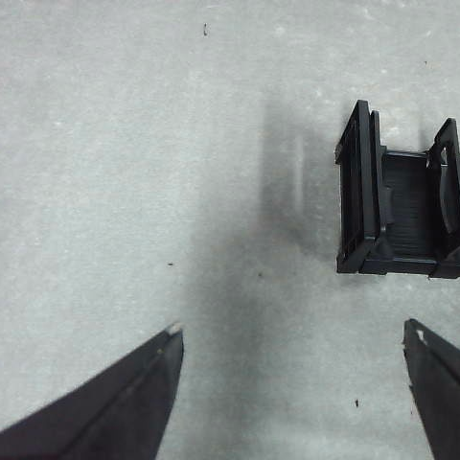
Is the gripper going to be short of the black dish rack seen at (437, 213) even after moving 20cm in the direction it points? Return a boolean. true
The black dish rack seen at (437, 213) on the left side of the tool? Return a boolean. false
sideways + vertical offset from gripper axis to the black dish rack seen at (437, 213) right: 12.7cm / down: 5.1cm
